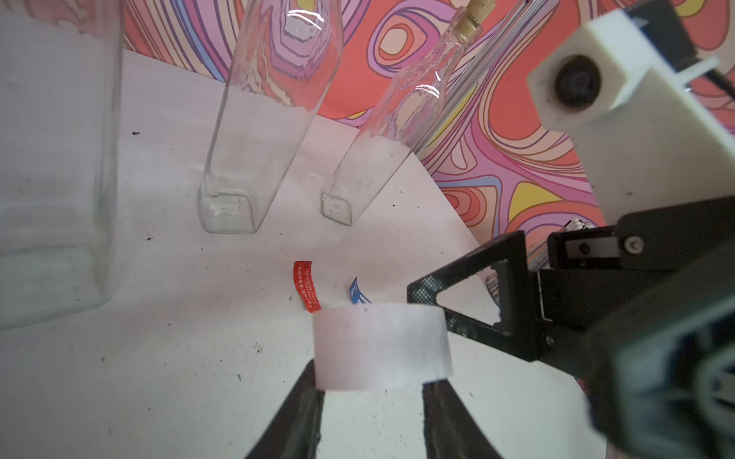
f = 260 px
> How far is point x=399, y=111 from me, looking through this camera, in inches?
10.9 inches.
> Not the pixel distance, the real one: how far is the red label at x=306, y=286 from point x=622, y=256, in inches?
9.7 inches.
> Could you estimate how far the blue label at x=358, y=293 is from the camera, in inches?
12.3 inches.
> What's the distance to the red label at x=306, y=286 from the camera position, in inches?
11.0 inches.
